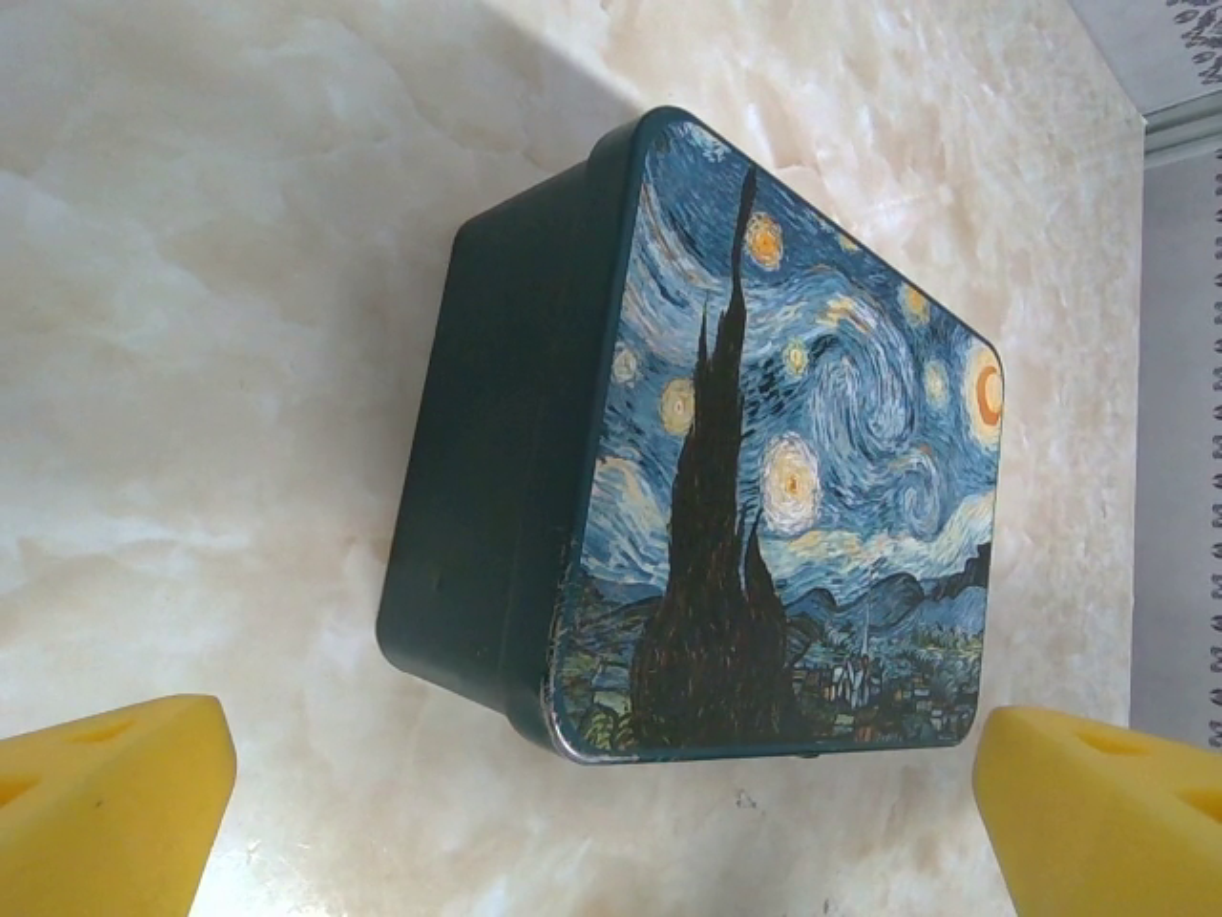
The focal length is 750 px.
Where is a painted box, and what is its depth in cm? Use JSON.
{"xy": [694, 533], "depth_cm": 15.1}
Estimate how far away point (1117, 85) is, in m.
0.60
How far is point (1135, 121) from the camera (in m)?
0.63
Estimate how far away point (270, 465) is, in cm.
16.9
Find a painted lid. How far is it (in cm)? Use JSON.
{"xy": [774, 591], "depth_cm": 16.8}
